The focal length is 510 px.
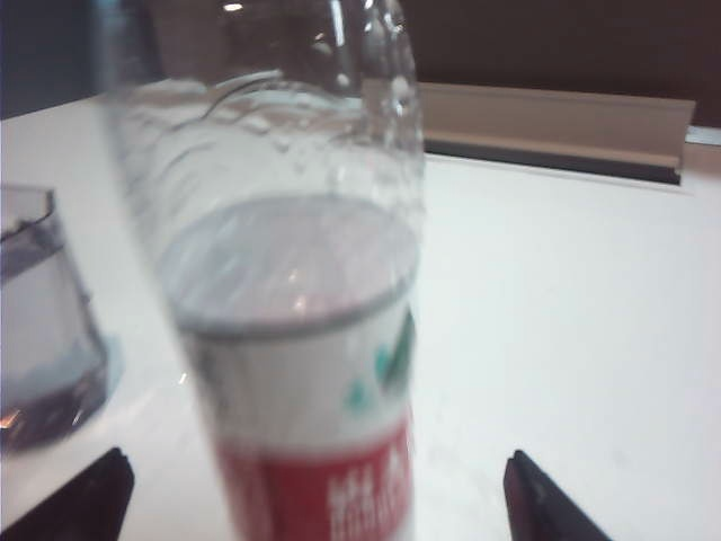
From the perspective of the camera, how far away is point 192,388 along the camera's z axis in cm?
26.3

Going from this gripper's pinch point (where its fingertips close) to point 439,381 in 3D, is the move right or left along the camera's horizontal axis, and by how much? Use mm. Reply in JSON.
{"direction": "right", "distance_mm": 46}

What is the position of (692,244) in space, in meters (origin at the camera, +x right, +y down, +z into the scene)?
(0.236, -0.018, 0.373)

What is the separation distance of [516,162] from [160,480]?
452mm

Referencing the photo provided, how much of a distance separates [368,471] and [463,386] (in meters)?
0.140

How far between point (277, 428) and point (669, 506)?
6.75 inches

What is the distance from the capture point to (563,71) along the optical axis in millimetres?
565

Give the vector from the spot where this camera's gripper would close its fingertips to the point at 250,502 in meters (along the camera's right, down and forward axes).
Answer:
(-0.020, 0.021, 0.033)

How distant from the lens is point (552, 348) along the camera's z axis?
0.916 feet

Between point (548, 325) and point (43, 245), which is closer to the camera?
point (43, 245)

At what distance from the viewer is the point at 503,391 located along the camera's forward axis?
0.253 meters

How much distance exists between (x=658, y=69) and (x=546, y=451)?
468mm

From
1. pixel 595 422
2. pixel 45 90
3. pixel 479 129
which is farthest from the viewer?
pixel 45 90

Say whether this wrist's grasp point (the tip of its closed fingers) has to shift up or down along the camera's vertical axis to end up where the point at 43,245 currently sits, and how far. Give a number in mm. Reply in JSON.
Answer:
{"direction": "up", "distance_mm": 46}

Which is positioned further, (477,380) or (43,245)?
(477,380)

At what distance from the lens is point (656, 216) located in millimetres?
415

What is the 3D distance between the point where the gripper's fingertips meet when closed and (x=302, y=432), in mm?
16

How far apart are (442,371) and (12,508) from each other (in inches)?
7.77

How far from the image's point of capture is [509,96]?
0.587 meters

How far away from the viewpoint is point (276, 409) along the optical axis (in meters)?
0.106

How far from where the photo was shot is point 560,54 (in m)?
0.558

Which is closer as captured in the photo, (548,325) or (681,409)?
(681,409)

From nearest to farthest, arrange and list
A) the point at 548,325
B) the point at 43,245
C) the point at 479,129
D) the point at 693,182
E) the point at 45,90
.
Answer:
1. the point at 43,245
2. the point at 548,325
3. the point at 693,182
4. the point at 479,129
5. the point at 45,90

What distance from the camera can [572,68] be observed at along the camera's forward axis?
1.837 feet

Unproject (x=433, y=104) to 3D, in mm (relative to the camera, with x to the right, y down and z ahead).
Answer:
(82, -203, 633)

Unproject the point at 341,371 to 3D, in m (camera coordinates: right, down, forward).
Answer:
(-0.005, 0.021, 0.105)

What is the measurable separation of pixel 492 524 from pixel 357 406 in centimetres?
11.7
